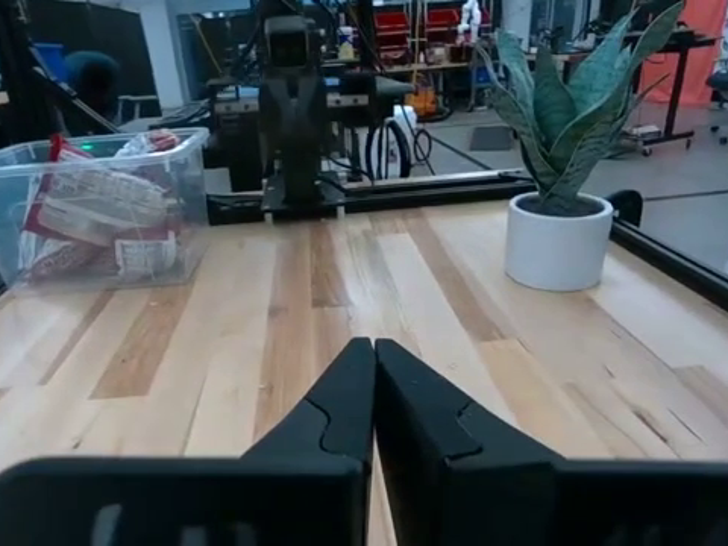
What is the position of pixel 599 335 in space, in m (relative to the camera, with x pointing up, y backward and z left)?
(-0.053, -0.425, -0.197)

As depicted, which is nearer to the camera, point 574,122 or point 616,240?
point 574,122

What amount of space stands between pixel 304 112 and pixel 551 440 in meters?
0.41

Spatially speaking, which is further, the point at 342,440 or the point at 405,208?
the point at 405,208

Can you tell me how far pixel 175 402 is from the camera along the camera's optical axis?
1.194ft

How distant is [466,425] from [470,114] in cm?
527.0

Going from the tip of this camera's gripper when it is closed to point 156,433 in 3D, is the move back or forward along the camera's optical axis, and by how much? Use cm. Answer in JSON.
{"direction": "forward", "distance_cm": 22.5}

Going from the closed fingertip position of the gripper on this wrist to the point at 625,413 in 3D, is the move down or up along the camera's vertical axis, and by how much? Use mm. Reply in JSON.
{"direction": "down", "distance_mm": 75}

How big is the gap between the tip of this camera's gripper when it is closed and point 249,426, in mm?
258

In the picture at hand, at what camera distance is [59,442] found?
0.33 meters

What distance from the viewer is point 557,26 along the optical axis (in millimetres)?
4708

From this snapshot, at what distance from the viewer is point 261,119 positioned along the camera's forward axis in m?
0.55

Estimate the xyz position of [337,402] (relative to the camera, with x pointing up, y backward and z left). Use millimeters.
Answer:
(-19, -73, 4)

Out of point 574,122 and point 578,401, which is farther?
point 574,122

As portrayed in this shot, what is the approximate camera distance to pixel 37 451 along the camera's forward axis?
1.049ft

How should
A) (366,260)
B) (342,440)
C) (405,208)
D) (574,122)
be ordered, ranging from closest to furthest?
1. (342,440)
2. (574,122)
3. (366,260)
4. (405,208)

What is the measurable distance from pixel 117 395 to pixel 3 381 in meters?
0.12

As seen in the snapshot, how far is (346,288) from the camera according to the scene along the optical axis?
530 millimetres

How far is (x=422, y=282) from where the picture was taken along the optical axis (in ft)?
1.76

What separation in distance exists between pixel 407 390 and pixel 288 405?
0.974 ft

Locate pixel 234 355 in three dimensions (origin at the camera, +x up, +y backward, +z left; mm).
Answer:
(-72, -421, 113)

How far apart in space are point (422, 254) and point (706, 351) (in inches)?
11.76

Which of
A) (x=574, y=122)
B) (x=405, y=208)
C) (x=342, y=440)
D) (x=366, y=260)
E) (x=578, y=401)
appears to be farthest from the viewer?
(x=405, y=208)

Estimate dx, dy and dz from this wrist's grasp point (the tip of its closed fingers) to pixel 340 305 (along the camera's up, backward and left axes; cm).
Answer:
(-1.4, -38.8, 2.7)

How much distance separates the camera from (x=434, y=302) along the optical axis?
1.628 ft

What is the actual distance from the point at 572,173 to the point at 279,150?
408 mm

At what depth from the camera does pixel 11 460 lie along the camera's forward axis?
31.2 centimetres
